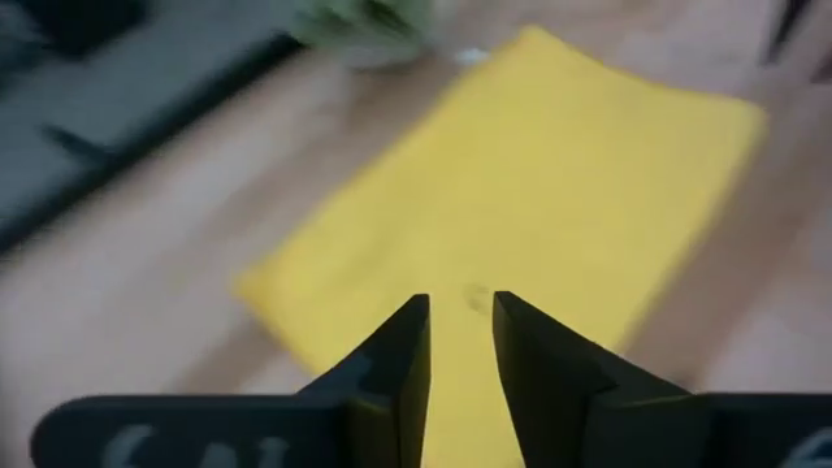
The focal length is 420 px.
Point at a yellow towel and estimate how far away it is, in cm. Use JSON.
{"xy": [544, 195], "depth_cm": 27.4}
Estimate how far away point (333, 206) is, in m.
0.300
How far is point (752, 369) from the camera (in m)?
0.203
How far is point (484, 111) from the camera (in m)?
0.322
